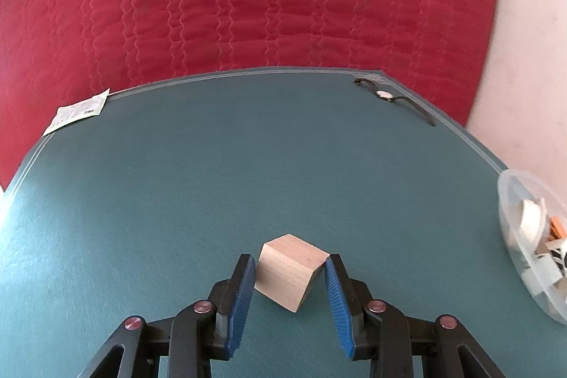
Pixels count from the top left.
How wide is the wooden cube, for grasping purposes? 31 mm
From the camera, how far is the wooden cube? 118 mm
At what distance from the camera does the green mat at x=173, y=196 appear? 190 mm
